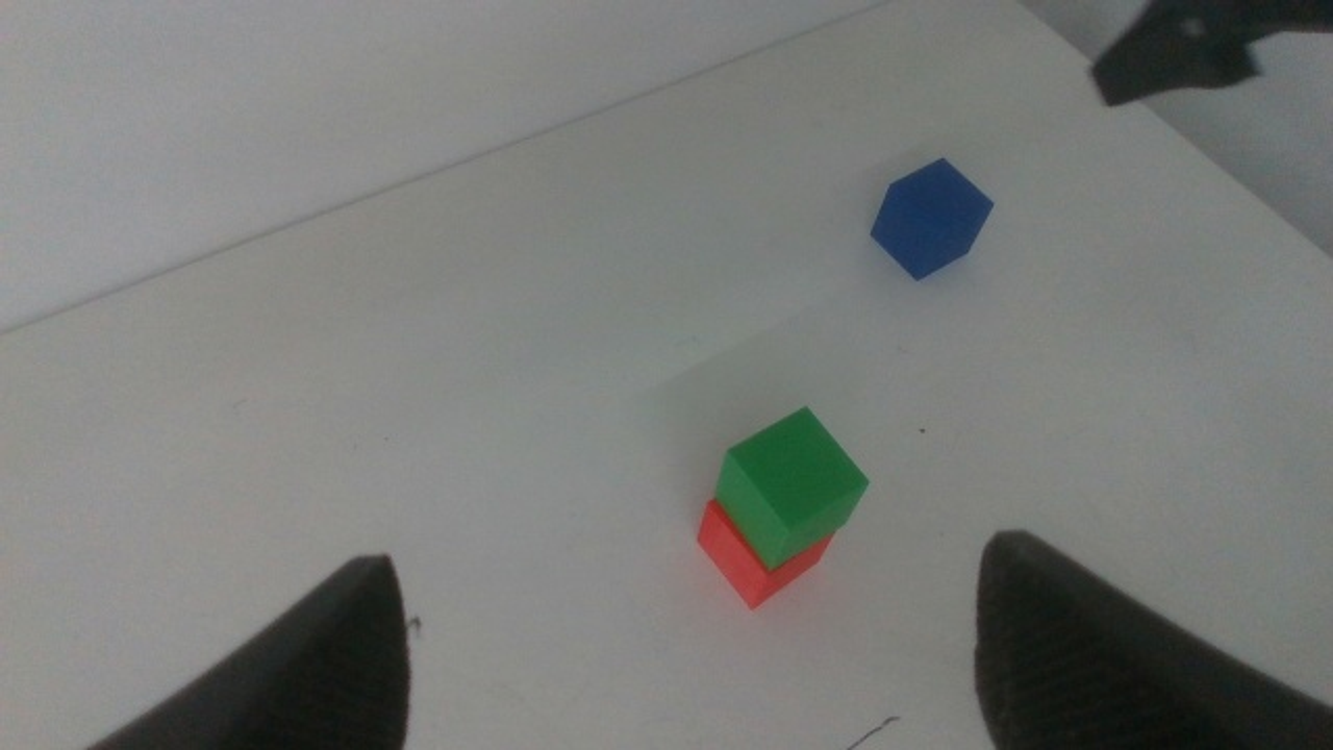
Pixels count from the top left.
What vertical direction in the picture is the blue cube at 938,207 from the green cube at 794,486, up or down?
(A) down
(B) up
(B) up
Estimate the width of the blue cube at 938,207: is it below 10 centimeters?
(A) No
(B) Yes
(B) Yes
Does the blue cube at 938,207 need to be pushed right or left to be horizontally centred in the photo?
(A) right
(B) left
(B) left
